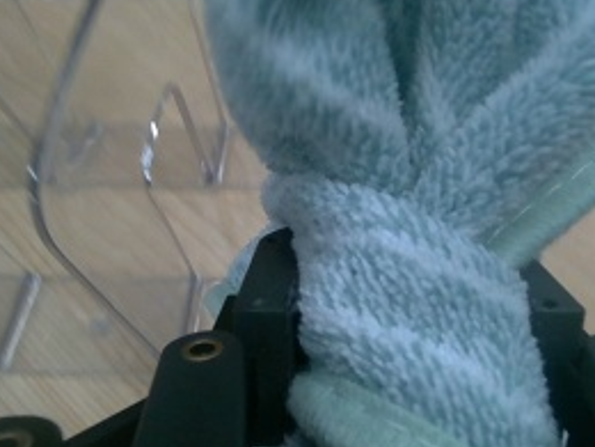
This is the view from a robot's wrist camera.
How far does point (243, 205) lie from the point of view of this shot?
Answer: It's roughly 26.3 cm from the lens.
I need to know: is point (19, 154) over 21 cm from the camera? True or false?
Answer: True
Give me the range from the camera to point (440, 324).
Answer: I'd estimate 6.7 cm.
What depth does the camera see point (149, 10) at?
Answer: The camera is 36.3 cm from point (149, 10).
